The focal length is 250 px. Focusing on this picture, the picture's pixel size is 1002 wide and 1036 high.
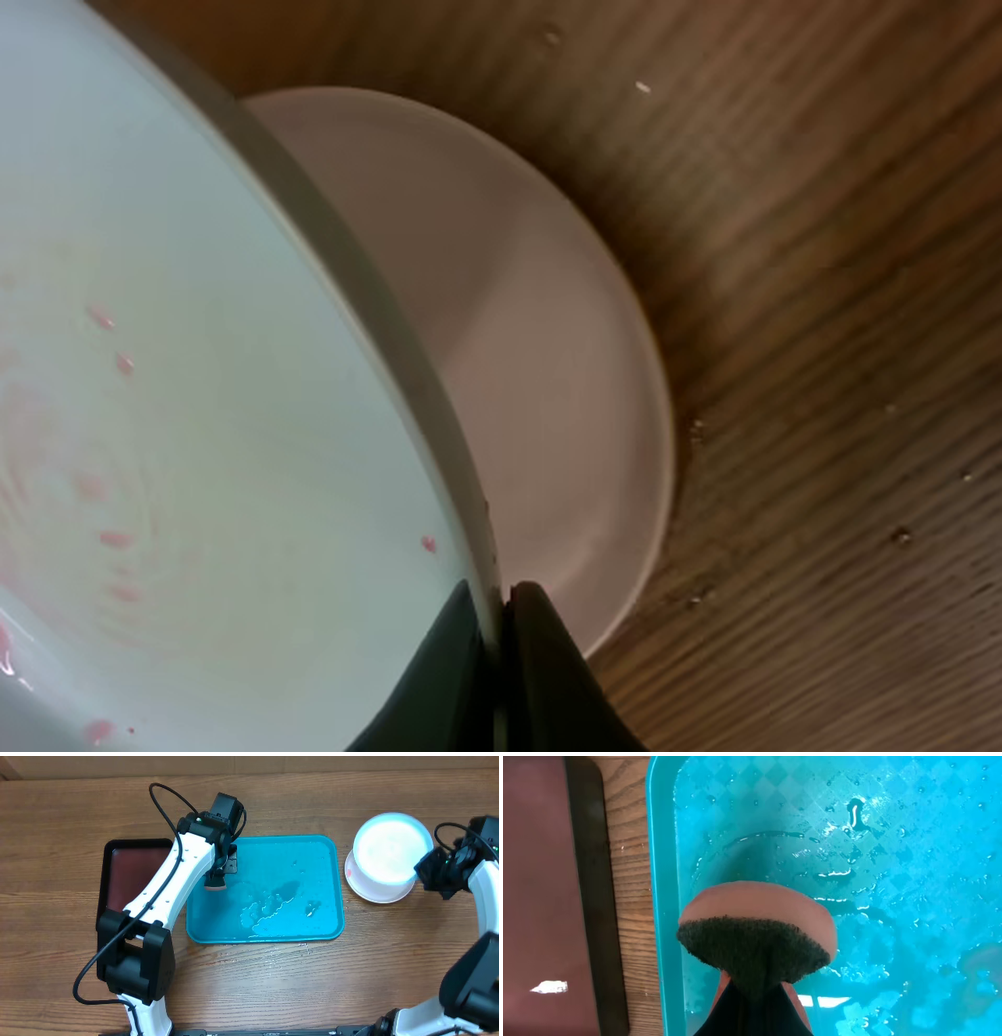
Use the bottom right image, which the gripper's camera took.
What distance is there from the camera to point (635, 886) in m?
0.205

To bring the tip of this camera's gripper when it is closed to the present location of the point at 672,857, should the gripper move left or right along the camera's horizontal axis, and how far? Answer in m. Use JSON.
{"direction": "left", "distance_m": 0.061}

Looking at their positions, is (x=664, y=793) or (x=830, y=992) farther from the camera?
(x=830, y=992)

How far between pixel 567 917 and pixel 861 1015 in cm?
26.0

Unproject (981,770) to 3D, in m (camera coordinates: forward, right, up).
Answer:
(0.162, 0.146, 0.082)

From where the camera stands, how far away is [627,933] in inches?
8.42

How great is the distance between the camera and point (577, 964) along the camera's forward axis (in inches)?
8.74

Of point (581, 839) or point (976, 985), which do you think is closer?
point (581, 839)

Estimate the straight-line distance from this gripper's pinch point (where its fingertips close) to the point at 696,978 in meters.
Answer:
0.133

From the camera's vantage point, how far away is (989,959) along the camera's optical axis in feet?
0.608

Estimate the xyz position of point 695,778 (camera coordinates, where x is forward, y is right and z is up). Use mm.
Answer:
(181, -42, 85)

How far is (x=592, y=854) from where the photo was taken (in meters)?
0.178

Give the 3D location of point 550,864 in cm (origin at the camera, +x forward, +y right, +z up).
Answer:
(20.5, -16.7, 2.6)

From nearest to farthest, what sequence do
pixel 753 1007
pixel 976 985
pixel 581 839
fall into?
pixel 753 1007, pixel 581 839, pixel 976 985

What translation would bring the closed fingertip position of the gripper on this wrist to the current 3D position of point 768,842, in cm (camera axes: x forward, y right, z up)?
(9.0, 1.1, 7.3)

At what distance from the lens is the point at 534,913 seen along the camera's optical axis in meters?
0.216

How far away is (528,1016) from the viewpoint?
0.783ft

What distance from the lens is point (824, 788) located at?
174 millimetres

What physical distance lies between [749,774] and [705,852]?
0.211ft

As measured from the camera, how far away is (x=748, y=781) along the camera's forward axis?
178 millimetres

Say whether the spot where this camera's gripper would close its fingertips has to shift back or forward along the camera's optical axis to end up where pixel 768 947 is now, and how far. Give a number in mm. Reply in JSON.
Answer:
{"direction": "back", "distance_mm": 20}

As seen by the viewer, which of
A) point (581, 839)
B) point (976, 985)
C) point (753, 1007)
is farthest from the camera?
point (976, 985)

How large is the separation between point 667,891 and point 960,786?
0.215 meters

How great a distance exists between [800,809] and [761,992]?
139mm

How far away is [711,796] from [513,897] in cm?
19.3

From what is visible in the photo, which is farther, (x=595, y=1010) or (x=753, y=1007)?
(x=595, y=1010)

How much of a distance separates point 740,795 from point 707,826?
0.033 m
